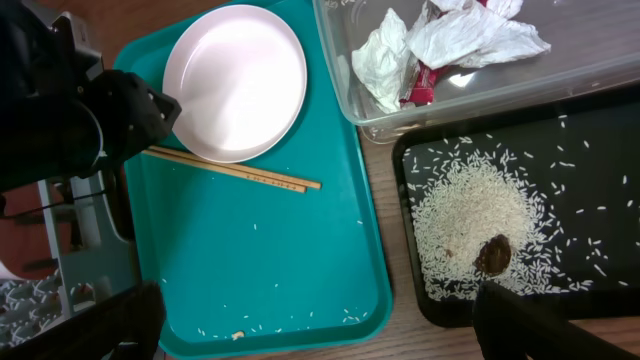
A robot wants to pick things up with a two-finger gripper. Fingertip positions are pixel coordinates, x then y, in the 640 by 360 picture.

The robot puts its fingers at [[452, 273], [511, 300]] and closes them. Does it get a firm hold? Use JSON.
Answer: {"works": false, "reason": "misses"}

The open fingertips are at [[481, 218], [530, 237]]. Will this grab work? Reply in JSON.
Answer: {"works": false, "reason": "misses"}

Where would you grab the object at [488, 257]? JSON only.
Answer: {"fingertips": [[470, 246], [518, 265]]}

